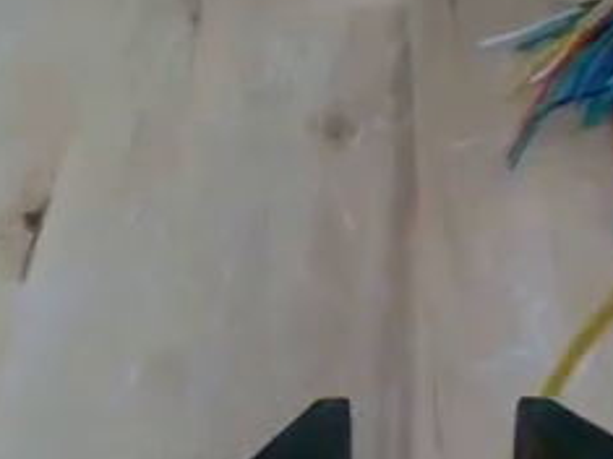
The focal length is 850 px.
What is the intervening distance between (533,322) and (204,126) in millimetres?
148

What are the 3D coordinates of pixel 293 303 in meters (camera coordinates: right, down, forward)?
(-0.004, 0.025, 0.277)

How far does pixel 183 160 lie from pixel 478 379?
0.138m

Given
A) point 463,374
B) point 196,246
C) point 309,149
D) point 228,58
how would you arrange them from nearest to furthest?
point 463,374 → point 196,246 → point 309,149 → point 228,58

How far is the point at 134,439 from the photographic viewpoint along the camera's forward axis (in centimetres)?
24.3

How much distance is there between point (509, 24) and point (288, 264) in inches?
6.70

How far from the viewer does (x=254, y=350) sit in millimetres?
264

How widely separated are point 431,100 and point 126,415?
0.178 m

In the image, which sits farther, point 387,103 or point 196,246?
point 387,103

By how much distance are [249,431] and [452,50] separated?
20.1 centimetres

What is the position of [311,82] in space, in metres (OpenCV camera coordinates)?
(0.003, -0.060, 0.354)

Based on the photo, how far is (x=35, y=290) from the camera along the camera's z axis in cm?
28.0

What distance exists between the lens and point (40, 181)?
1.029 ft

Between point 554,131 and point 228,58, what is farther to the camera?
point 228,58

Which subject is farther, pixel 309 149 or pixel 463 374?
pixel 309 149

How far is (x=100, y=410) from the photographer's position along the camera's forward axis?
249 mm

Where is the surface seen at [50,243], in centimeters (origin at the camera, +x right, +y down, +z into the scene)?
(-8.7, 0.5, 29.4)

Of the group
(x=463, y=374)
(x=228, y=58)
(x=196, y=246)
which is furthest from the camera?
(x=228, y=58)

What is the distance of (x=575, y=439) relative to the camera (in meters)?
0.088

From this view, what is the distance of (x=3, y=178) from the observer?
1.032 feet

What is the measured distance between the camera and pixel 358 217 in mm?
302

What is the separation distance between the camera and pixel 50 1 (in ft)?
1.281

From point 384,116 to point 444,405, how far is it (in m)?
0.133
